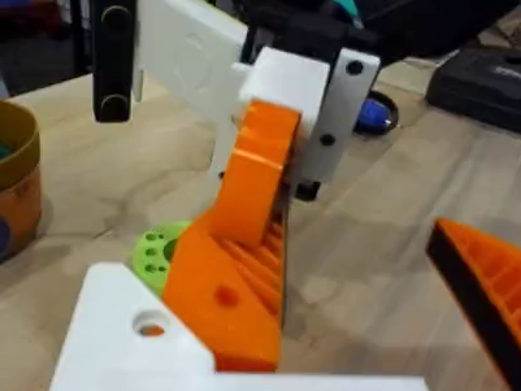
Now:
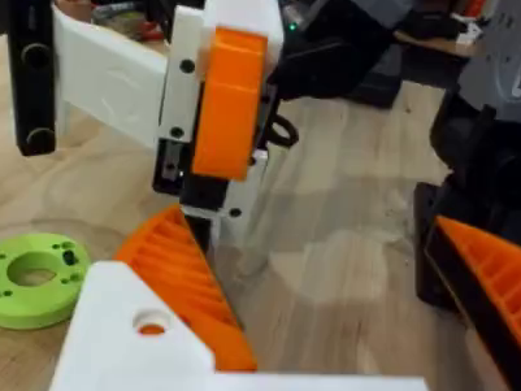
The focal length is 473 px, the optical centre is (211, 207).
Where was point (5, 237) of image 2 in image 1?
[165, 220]
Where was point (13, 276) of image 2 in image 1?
[167, 255]
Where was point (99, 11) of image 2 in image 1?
hidden
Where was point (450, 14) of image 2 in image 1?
out of view
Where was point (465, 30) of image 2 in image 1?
out of view
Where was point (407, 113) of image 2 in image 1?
out of view
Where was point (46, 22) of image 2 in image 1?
moved
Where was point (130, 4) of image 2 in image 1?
hidden
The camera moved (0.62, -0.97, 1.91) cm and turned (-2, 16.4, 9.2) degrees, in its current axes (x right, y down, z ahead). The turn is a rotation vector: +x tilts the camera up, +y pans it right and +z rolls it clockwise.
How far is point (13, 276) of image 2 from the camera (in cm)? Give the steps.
Same point in image 1: (167, 255)
Lens distortion: small
With the camera's turn undone = (167, 255) rotated by (2, -16.4, -9.2) degrees = (31, 259)
Parallax in x = 31 - 13 = 18 px
Pixels from centre = 31 - 211 = -180 px
Depth = (focal length * move right - pixels from centre * move ahead) / parallax = (473 * 0.62 - (-180) * 1.91) / 18 = (293.26 - (-343.8)) / 18 = 637.06 / 18 = 35.4 cm
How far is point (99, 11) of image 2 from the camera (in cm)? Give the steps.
Same point in image 1: hidden, so can't triangulate
Estimated depth: about 85.8 cm
